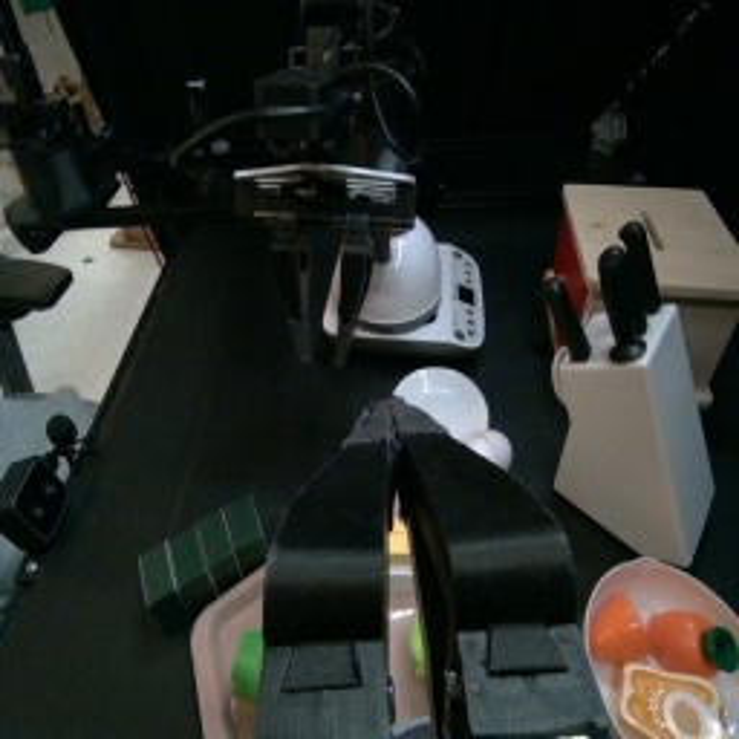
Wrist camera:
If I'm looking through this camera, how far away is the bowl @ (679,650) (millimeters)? 294 mm
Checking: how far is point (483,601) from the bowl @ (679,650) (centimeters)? 30.7 cm
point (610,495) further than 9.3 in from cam Yes
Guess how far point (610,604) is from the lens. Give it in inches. 12.6 in
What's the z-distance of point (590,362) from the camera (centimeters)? 33.0 cm
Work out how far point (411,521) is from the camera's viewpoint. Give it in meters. 0.120 m
